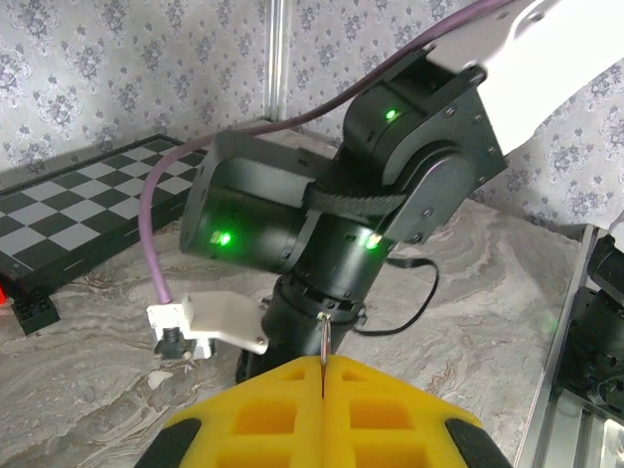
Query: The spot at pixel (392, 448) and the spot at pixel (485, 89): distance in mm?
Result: around 178 mm
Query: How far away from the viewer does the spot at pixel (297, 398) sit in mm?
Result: around 71 mm
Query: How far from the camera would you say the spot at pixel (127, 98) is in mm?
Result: around 697 mm
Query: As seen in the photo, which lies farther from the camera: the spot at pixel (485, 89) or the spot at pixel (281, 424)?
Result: the spot at pixel (485, 89)
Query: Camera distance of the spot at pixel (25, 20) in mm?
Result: around 538 mm
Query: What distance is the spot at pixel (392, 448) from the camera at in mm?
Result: around 58 mm
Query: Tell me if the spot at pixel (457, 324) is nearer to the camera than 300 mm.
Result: no
